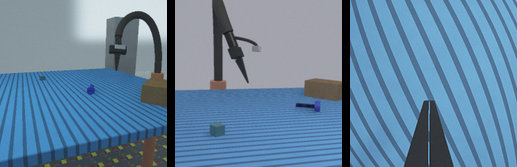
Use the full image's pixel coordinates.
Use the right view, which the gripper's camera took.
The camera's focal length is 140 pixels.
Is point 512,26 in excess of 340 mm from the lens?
no
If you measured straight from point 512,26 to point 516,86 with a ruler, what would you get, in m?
about 0.112 m
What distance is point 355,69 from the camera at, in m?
about 0.187 m
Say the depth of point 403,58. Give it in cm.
about 19.3 cm
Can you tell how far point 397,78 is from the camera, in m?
about 0.195 m
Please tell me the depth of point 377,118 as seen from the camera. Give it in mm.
about 197 mm
